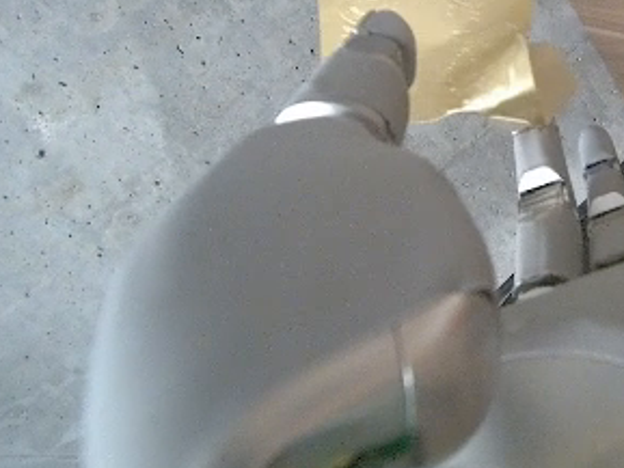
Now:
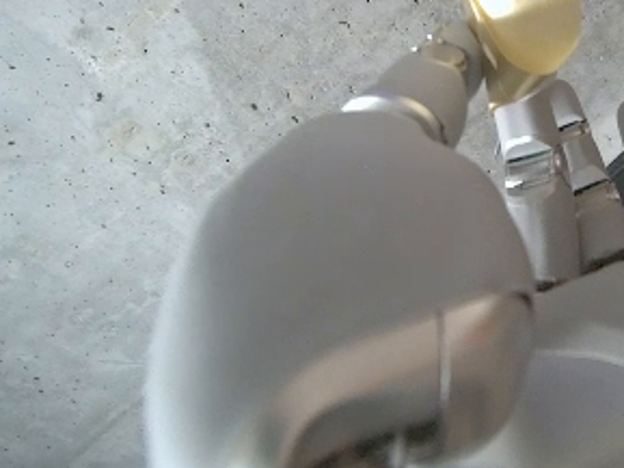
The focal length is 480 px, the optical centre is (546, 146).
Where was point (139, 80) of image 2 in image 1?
[87, 137]
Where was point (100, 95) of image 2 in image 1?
[42, 153]
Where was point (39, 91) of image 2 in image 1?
out of view
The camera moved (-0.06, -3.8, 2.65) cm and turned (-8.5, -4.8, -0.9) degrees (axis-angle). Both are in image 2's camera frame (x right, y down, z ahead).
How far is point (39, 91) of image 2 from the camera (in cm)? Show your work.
In image 1: out of view, so can't triangulate
Depth ≈ 65.4 cm
